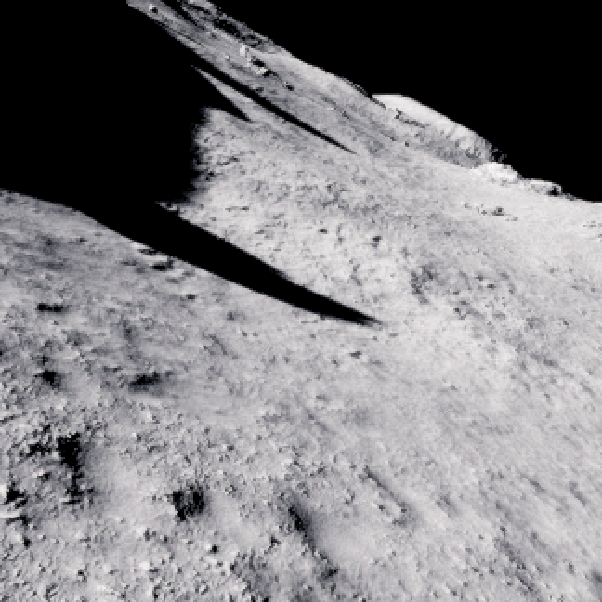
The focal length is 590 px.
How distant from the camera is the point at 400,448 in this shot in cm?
919

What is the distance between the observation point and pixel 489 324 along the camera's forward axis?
23498mm

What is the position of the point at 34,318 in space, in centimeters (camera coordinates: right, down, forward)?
(-327, 22, 715)

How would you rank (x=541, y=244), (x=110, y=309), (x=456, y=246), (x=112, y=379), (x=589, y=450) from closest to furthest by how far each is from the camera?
(x=112, y=379)
(x=110, y=309)
(x=589, y=450)
(x=456, y=246)
(x=541, y=244)

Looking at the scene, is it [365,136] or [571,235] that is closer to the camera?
[571,235]

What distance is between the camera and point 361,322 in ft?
59.3

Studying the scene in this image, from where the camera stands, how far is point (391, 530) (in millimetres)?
6185

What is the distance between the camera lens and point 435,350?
59.3 ft

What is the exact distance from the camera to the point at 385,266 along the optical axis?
26.3 m

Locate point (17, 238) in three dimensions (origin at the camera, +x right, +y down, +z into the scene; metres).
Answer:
(-5.15, -1.12, 10.62)

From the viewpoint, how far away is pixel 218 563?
13.7 ft

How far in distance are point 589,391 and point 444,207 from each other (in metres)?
36.5

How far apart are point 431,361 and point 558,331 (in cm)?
1173

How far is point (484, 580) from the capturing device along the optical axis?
6.02 m

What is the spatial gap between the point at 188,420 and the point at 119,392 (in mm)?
807

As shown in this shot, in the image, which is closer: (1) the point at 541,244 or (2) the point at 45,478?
(2) the point at 45,478

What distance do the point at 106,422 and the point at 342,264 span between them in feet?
63.6

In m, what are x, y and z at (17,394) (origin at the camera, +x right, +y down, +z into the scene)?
(-2.49, 0.83, 5.10)

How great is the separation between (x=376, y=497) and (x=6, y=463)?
14.0 feet

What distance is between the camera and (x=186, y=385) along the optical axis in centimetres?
757

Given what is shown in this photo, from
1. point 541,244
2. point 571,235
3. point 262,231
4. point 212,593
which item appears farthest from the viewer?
point 571,235

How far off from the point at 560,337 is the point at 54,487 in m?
24.4

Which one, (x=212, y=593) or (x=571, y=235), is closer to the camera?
(x=212, y=593)
